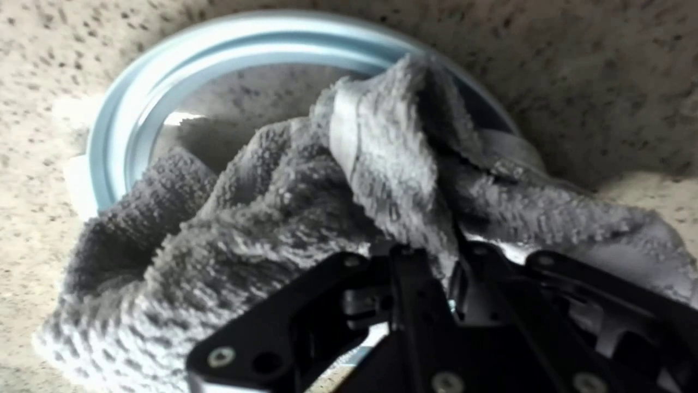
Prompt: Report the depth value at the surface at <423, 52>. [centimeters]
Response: 12.8 centimeters or so.

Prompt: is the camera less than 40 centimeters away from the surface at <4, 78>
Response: yes

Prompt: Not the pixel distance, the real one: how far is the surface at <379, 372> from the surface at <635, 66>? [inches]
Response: They're about 4.8 inches apart.

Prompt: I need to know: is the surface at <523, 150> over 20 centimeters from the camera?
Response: no

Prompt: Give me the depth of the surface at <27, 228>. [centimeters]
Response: Somewhere near 20.8 centimeters.

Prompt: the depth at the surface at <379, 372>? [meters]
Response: Depth: 0.083 meters.

